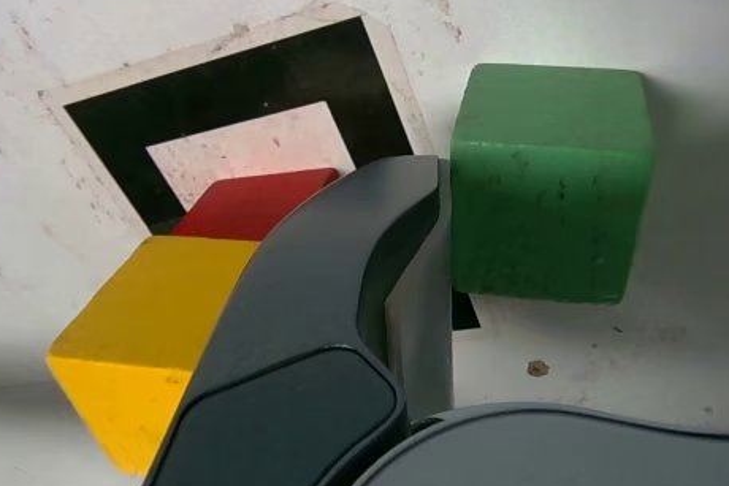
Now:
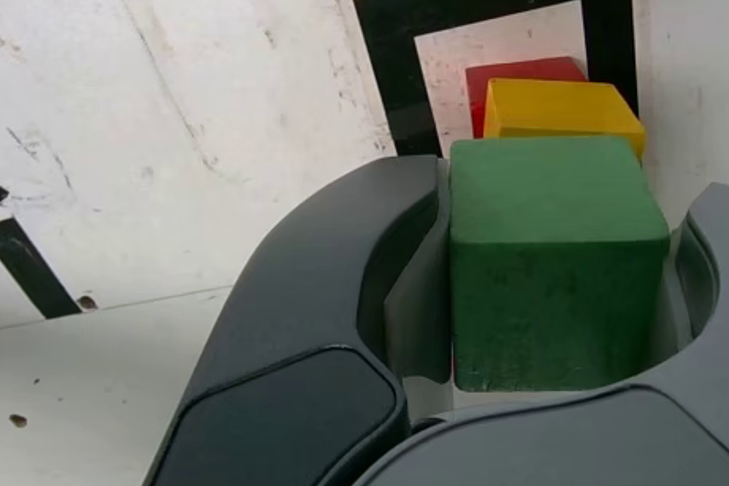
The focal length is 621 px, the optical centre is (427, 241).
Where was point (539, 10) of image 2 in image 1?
[278, 115]
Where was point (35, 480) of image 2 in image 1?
out of view
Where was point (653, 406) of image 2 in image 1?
on the gripper
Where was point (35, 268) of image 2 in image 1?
out of view
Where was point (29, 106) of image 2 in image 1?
out of view
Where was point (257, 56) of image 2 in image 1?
out of view
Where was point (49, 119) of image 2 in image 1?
out of view
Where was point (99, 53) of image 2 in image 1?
out of view
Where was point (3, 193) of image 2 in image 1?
out of view
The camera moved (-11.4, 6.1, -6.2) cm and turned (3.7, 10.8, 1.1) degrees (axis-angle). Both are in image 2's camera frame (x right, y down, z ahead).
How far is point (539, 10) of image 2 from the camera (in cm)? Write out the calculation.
Match in image 1: (278, 115)
Lens distortion: small
With the camera's turn undone = (278, 115) rotated by (-3.7, -10.8, -1.1) degrees = (147, 154)
Disparity in x = 147 - 539 = -392 px
Pixels from centre = 147 - 427 = -280 px
Depth = (focal length * move right - pixels from centre * move ahead) / disparity = (621 * (-11.4) - (-280) * (-6.2)) / (-392) = (-7079.4 - 1736) / (-392) = -8815.4 / (-392) = 22.5 cm
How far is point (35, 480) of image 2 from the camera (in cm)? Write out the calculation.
Match in image 1: out of view, so can't triangulate
Depth: about 37.8 cm
